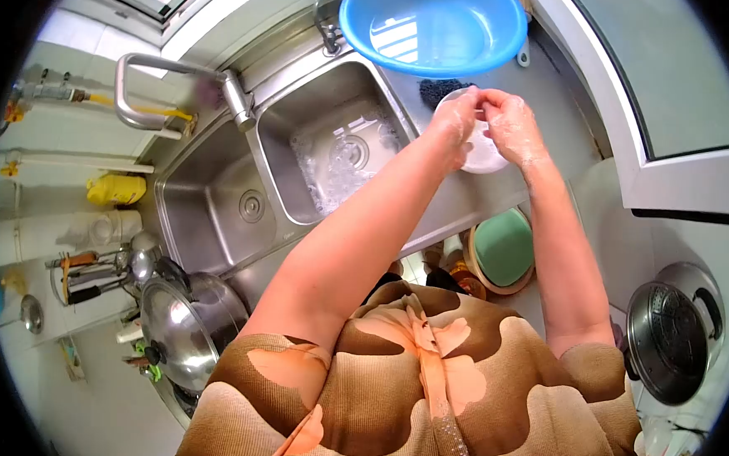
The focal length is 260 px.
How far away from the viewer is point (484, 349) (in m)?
0.196

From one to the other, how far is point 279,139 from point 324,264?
0.514 meters

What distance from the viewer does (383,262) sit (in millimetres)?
235

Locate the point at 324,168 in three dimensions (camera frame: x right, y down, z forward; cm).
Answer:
(-10.7, -15.8, 66.6)

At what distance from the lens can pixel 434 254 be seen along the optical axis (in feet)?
3.930

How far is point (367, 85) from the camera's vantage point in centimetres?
61.0

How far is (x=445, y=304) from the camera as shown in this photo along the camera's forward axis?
0.291 metres

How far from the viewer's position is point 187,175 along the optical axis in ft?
3.024

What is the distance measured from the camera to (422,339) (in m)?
0.226

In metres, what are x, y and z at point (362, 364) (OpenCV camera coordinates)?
(-0.003, 0.105, 0.179)

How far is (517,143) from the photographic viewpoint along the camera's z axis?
0.231m

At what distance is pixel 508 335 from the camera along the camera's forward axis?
203mm

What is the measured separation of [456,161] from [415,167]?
2.69 inches

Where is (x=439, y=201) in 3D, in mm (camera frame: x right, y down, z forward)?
(154, -55, 511)

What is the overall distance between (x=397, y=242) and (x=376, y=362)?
110 millimetres
